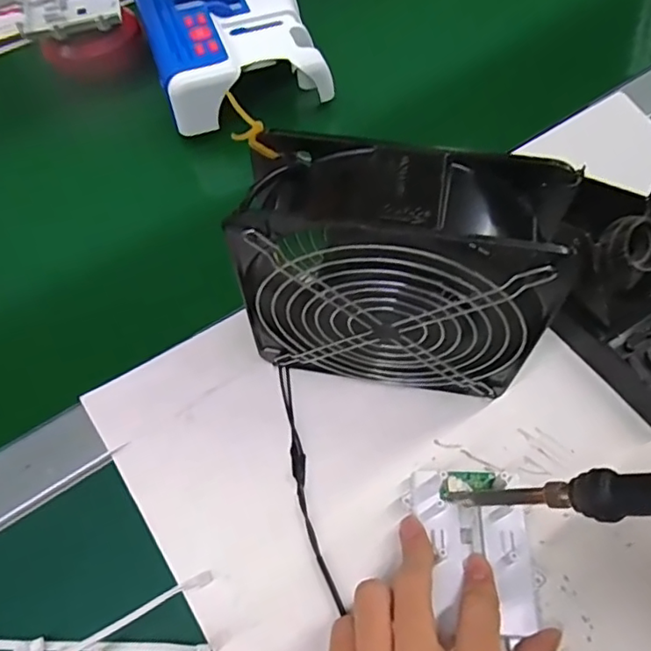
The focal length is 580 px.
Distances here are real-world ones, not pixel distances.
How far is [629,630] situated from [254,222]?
0.27 m

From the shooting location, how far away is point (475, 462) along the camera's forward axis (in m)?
0.34

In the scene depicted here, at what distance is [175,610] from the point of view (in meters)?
0.30

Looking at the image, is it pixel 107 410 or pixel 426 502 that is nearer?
pixel 426 502

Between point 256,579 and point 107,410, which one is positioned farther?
point 107,410

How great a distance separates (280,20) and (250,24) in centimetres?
2.6

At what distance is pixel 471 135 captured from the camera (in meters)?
1.07

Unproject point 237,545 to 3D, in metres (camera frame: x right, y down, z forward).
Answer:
(-0.048, 0.120, 0.315)

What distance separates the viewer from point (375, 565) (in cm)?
30.6

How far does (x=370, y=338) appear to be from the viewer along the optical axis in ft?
1.02

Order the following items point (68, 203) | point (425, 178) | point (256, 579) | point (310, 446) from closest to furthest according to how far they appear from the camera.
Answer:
1. point (425, 178)
2. point (256, 579)
3. point (310, 446)
4. point (68, 203)

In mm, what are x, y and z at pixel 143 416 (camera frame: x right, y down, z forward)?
(-111, 55, 353)

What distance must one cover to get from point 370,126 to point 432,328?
33.80 inches

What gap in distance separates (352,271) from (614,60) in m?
0.88

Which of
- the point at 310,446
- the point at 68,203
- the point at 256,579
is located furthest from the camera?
the point at 68,203

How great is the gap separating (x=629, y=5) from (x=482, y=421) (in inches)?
32.03

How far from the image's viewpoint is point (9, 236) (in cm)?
50.0

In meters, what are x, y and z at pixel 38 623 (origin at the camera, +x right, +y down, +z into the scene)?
(-0.147, 0.152, 0.296)

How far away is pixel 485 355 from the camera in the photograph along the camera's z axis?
30.1 cm

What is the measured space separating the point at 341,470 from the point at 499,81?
896 mm

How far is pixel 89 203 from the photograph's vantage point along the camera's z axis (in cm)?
53.4

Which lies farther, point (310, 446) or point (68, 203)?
point (68, 203)

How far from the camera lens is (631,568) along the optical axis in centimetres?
30.5
